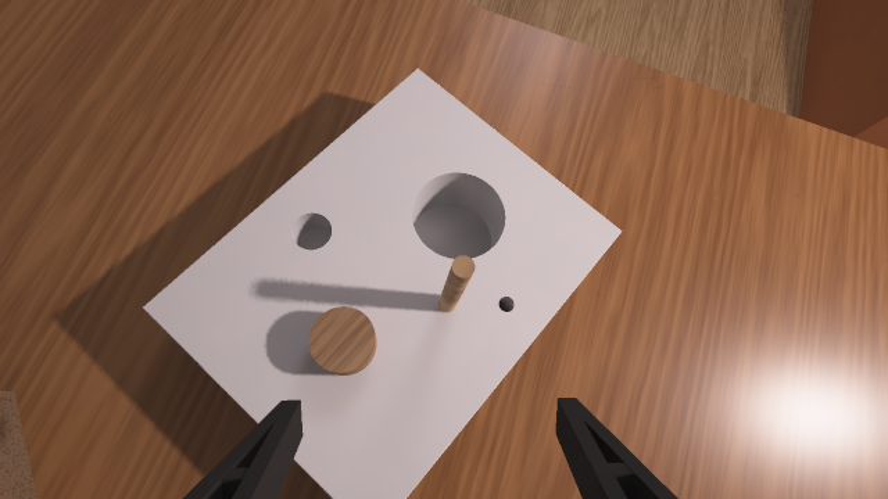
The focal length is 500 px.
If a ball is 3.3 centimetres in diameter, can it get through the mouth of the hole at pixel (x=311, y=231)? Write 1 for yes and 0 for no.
0
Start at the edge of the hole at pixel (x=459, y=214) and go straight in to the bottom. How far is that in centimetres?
roughly 4.2 centimetres
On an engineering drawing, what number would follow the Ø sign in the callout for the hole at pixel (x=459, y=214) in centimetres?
roughly 5.0 centimetres
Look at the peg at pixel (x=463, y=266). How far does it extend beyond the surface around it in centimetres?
roughly 6.4 centimetres
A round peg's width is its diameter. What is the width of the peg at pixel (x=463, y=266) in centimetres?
roughly 0.9 centimetres
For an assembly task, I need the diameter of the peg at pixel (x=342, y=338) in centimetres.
roughly 2.9 centimetres
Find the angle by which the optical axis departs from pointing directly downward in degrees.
roughly 19°
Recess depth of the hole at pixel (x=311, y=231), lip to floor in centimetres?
roughly 1.9 centimetres
